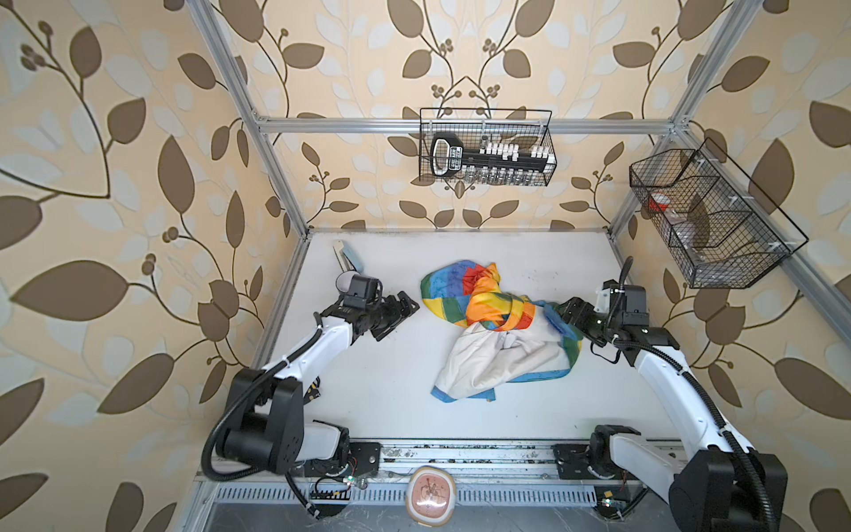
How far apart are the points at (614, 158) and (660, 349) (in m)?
0.71
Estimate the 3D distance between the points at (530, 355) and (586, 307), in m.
0.23
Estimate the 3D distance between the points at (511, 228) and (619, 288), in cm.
64.8
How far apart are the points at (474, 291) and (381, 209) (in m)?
0.47
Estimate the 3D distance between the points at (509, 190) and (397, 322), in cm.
63.0
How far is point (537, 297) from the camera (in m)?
1.06
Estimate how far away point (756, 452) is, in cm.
40.7
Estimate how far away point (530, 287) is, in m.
1.07
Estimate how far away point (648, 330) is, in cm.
58.5
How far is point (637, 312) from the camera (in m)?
0.63
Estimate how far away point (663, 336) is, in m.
0.57
